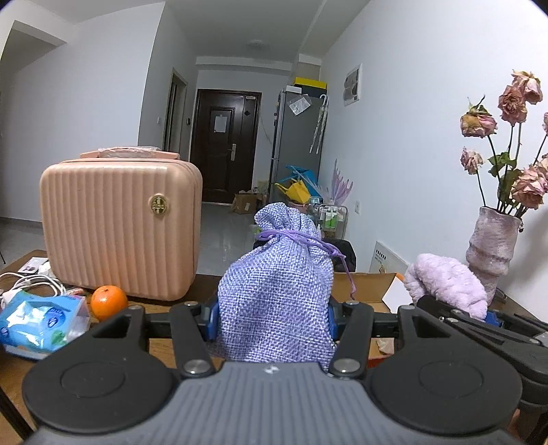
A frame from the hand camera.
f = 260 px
What is the true 3D distance from point x=307, y=53 to point x=396, y=242? Give it in m. 3.15 m
What is the true 3D distance from point x=241, y=18 to point x=197, y=110? Give it in m. 2.17 m
What is the true 3D distance from point x=101, y=212 to point x=132, y=116? Give it in m. 2.43 m
Camera-wise, point x=396, y=242 or point x=307, y=53, which is closer? Point x=396, y=242
Does point x=104, y=113 appear closer to the camera than point x=101, y=212 in this picture? Write 1 for yes and 0 for no. 0
